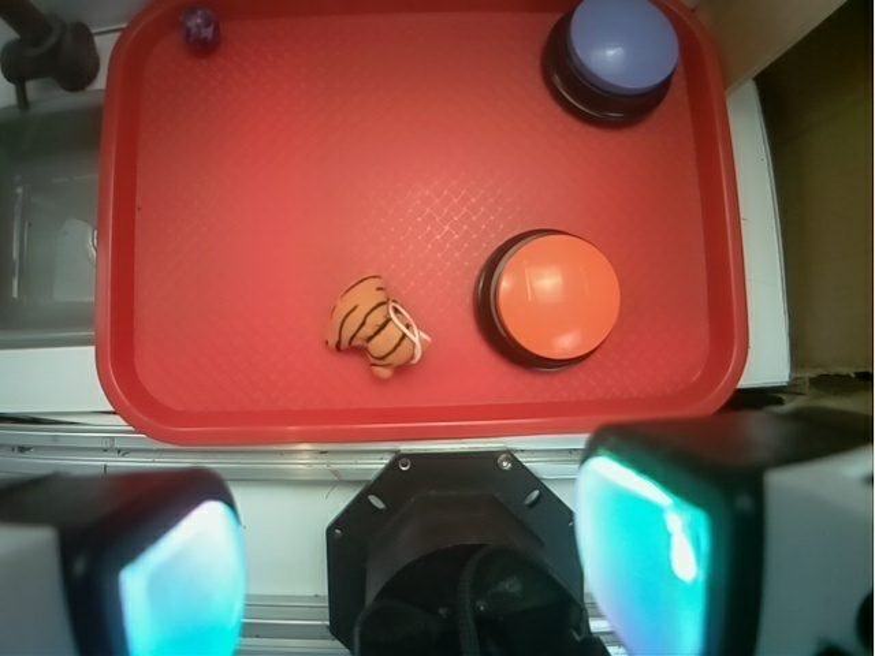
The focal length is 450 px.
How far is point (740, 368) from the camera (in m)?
0.278
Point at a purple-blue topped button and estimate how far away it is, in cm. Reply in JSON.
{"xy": [618, 52], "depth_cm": 26.8}
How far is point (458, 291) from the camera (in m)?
0.287
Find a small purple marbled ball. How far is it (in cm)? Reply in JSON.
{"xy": [201, 28], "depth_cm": 27.9}
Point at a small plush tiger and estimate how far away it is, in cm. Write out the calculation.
Location: (375, 327)
Edge pixels: (342, 296), (399, 367)
Size in the image = √((399 - 342)² + (367 - 296)²) = 91 px
Actual size ≈ 5.2 cm
Depth = focal length × actual size / size in the image = 450 × 5.2 / 91 = 25.7 cm
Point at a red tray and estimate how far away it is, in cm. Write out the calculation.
Location: (300, 151)
Edge pixels: (99, 222), (738, 222)
Size in the image = 738 - 99 = 639 px
Actual size ≈ 41.0 cm
Depth = focal length × actual size / size in the image = 450 × 41.0 / 639 = 28.9 cm
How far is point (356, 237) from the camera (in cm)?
28.6
